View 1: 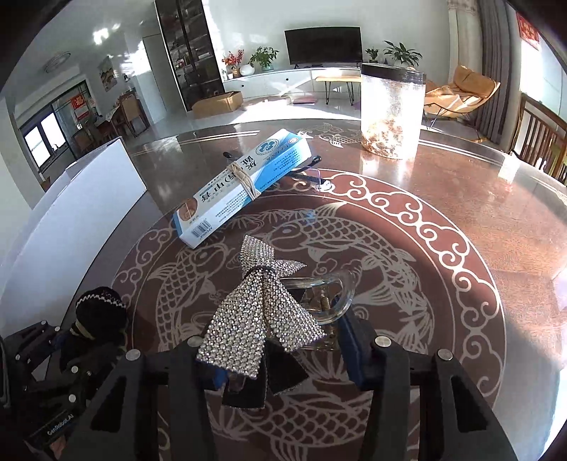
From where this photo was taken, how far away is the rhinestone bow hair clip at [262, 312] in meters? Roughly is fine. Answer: 0.08 m
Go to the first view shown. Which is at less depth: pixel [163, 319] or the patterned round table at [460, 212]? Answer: Pixel [163, 319]
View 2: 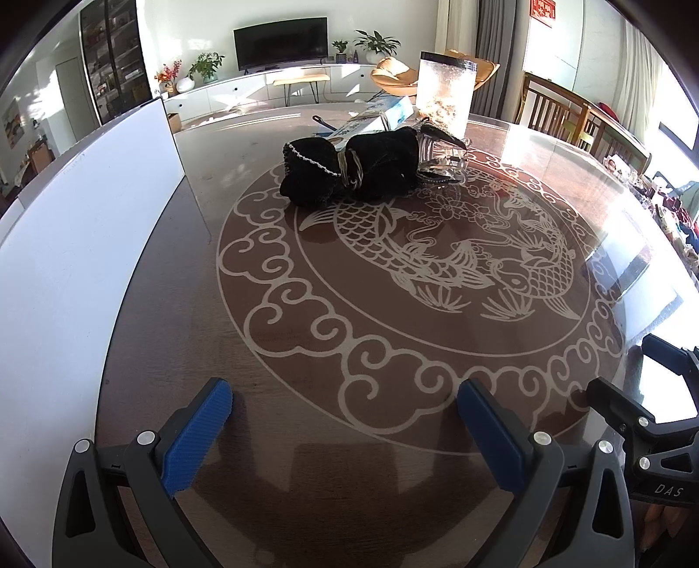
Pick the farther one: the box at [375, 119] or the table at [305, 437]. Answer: The box
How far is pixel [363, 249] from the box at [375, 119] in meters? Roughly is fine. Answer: 0.14 m
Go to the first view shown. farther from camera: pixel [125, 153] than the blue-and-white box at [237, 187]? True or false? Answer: True
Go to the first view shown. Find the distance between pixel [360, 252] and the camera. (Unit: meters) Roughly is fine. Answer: 0.16 m
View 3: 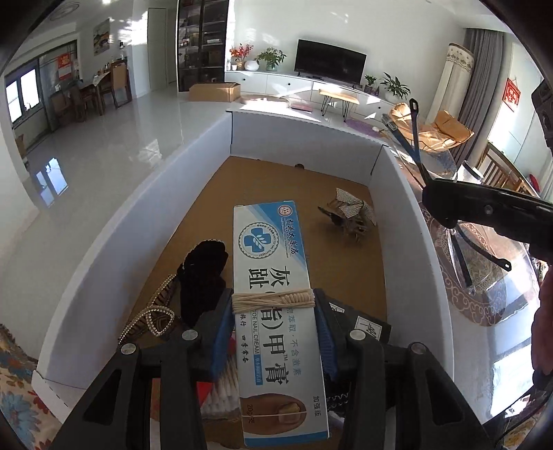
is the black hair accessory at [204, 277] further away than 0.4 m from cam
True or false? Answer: False
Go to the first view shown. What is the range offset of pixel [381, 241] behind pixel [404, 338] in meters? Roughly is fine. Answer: 0.05 m
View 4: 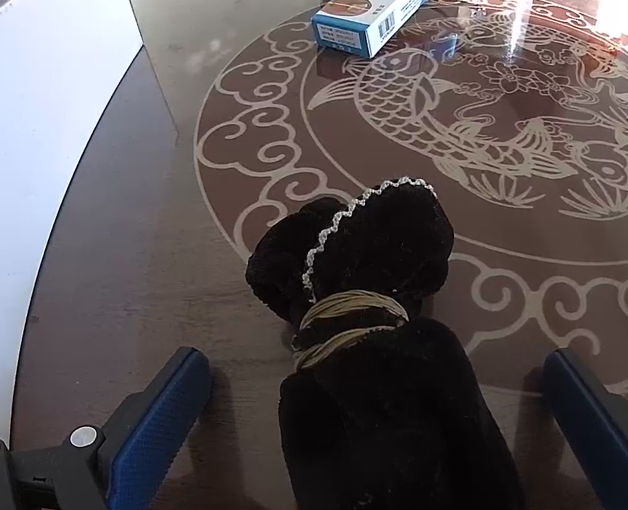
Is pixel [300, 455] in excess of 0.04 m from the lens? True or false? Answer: True
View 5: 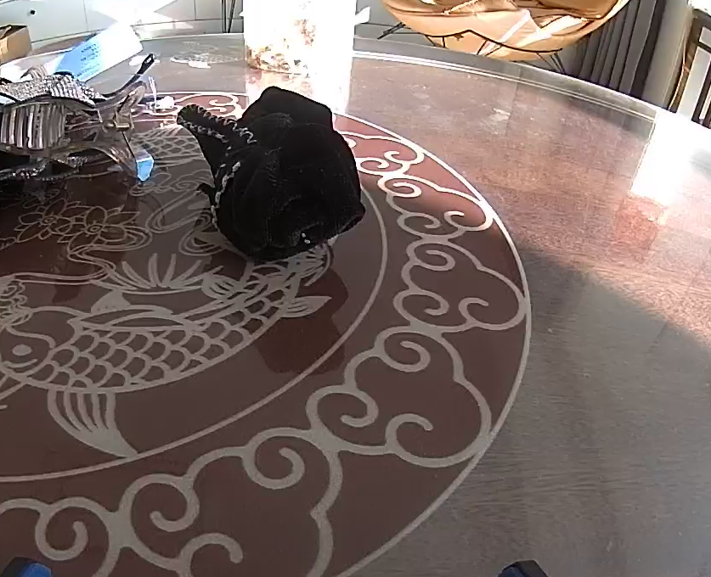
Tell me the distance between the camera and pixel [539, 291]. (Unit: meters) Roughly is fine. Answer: 0.20 m
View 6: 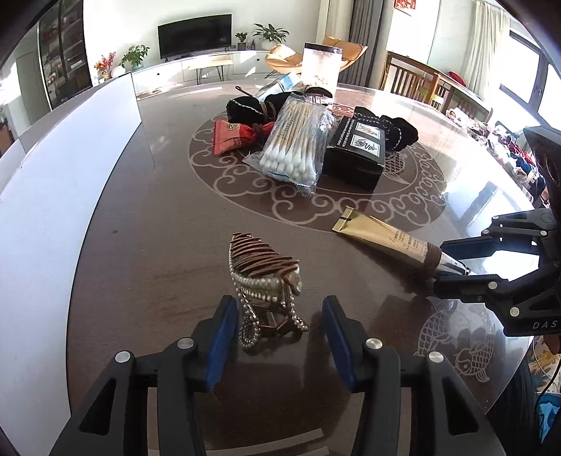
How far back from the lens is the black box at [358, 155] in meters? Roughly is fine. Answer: 0.19 m
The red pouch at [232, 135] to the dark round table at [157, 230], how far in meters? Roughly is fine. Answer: 0.13 m
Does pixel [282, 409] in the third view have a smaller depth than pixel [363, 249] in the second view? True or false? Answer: True
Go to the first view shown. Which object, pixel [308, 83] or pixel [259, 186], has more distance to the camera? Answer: Pixel [308, 83]
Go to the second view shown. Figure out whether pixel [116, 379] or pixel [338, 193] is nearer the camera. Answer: Pixel [116, 379]
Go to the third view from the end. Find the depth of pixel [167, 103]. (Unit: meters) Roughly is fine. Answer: 0.21 m
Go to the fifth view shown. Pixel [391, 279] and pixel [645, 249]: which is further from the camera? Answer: Pixel [645, 249]
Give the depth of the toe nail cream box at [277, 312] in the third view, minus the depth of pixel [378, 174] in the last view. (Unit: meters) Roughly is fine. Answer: -0.09 m
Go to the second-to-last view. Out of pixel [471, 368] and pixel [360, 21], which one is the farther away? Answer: Pixel [360, 21]
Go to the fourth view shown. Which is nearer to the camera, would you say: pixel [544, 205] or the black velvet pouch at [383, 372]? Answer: The black velvet pouch at [383, 372]
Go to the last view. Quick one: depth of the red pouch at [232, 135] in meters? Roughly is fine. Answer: 0.23 m
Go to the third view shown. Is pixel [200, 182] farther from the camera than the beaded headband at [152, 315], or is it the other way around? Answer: Pixel [200, 182]
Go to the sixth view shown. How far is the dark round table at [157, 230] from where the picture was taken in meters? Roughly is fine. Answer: 0.16 m
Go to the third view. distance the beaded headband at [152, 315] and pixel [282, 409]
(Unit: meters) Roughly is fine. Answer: 0.16 m
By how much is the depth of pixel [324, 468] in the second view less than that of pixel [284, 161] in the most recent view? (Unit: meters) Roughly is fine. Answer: 0.09 m
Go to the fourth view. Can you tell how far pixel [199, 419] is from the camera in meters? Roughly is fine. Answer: 0.11 m
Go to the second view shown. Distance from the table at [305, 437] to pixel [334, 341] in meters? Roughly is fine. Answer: 0.05 m
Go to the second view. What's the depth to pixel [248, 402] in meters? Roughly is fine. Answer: 0.11 m
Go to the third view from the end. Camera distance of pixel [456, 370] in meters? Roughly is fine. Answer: 0.07 m
